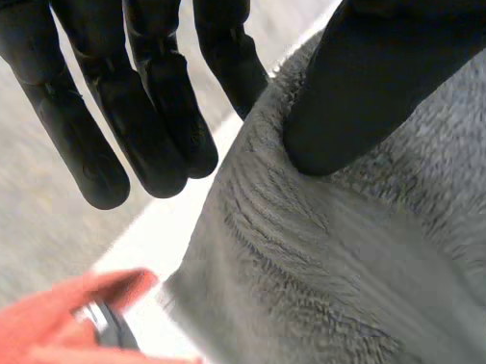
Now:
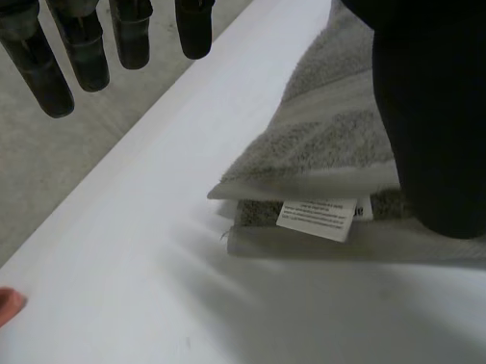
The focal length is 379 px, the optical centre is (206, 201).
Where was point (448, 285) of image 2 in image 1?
out of view
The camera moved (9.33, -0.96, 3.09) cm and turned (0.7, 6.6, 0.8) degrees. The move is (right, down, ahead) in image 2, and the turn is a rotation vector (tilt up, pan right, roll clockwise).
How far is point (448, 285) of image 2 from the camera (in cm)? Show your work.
Match in image 1: out of view, so can't triangulate
Depth ~ 14.9 cm
